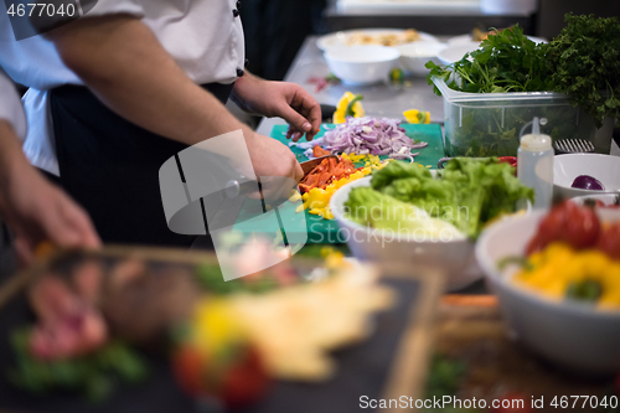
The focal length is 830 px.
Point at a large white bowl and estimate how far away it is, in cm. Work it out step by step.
Location: (406, 246)
Endpoints: (331, 211), (481, 277)
Apparent size = sqrt((481 - 331)**2 + (277 - 211)**2) = 164 px
Real size ~ 20.5 cm
Distance from the camera = focal length * real size / apparent size = 830 * 20.5 / 164 = 103.8 cm
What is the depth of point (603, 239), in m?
0.916
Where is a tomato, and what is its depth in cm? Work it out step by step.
Location: (226, 380)
Endpoints: (172, 367), (268, 385)
Apparent size = sqrt((268 - 172)**2 + (385 - 367)**2) = 98 px
Real size ~ 9.2 cm
Distance from the camera = focal length * real size / apparent size = 830 * 9.2 / 98 = 77.9 cm
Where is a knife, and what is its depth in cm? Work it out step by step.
Location: (237, 199)
Endpoints: (205, 217), (336, 158)
Apparent size = sqrt((336 - 205)**2 + (217 - 158)**2) = 144 px
Real size ~ 21.7 cm
Distance from the camera = focal length * real size / apparent size = 830 * 21.7 / 144 = 125.1 cm
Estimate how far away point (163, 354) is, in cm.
79.7
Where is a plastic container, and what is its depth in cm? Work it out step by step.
Location: (506, 120)
Endpoints: (445, 122), (610, 137)
Apparent size = sqrt((610 - 445)**2 + (137 - 122)**2) = 166 px
Real size ~ 28.9 cm
Distance from the camera = focal length * real size / apparent size = 830 * 28.9 / 166 = 144.5 cm
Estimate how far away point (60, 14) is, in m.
0.936
